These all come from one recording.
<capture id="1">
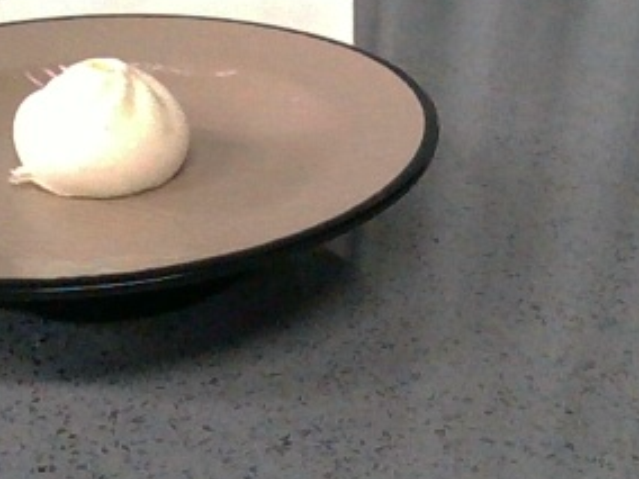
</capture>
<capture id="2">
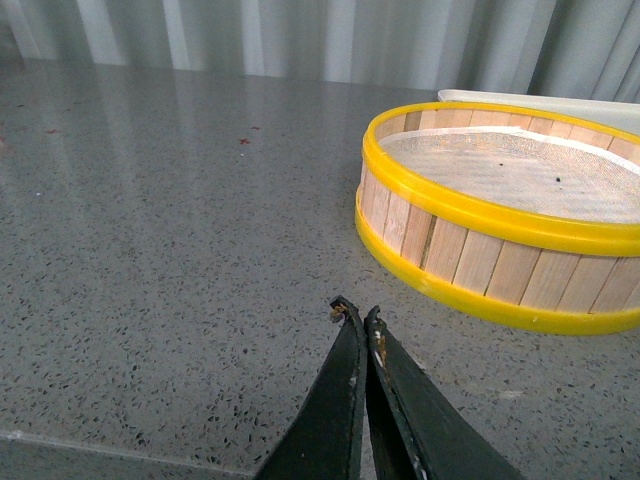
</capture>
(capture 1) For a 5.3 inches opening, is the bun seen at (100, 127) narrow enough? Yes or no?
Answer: yes
